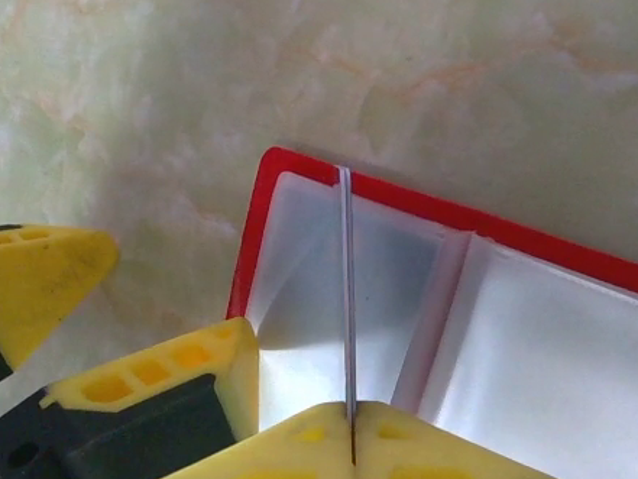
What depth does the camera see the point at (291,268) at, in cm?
18.5 cm
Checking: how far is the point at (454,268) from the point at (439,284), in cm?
0.6 cm
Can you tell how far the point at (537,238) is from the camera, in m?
0.139 m
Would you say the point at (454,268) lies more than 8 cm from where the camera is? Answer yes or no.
yes
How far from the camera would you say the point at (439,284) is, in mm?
150 mm
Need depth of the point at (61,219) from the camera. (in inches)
10.6 in
